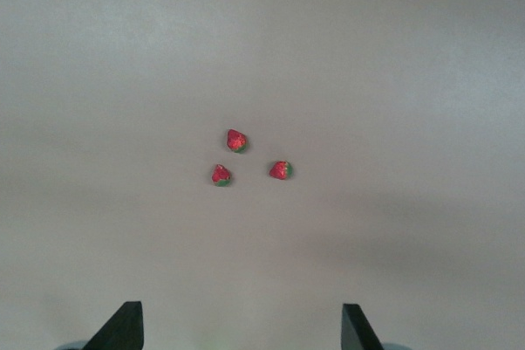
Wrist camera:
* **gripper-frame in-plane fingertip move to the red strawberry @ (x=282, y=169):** Right 3.9 cm, then up 4.3 cm
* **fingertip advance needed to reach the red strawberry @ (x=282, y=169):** 42.3 cm
